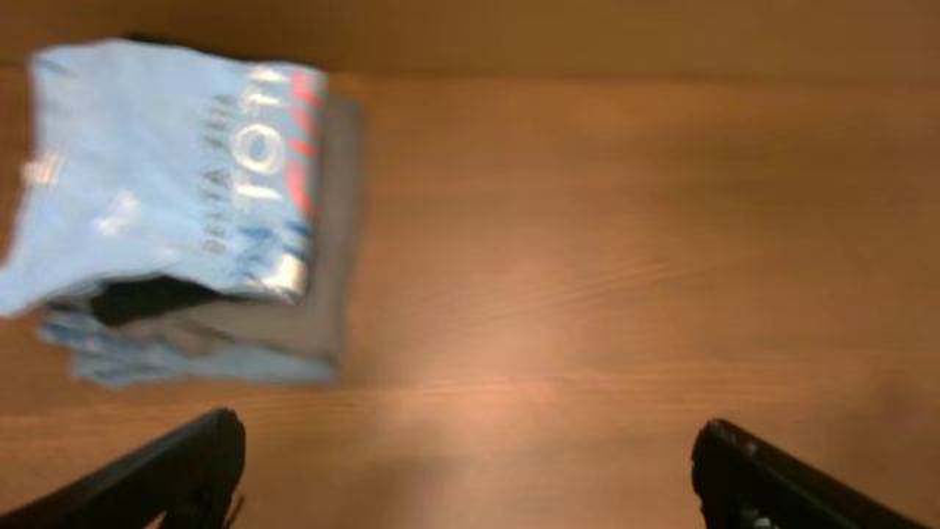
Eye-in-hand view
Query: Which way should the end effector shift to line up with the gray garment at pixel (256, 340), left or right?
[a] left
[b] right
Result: a
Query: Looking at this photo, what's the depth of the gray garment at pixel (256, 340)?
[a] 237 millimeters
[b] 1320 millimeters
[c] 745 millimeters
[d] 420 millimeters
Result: d
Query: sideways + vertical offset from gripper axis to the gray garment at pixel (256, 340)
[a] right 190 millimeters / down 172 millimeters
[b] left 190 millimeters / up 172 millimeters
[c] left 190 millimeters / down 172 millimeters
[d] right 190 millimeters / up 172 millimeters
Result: c
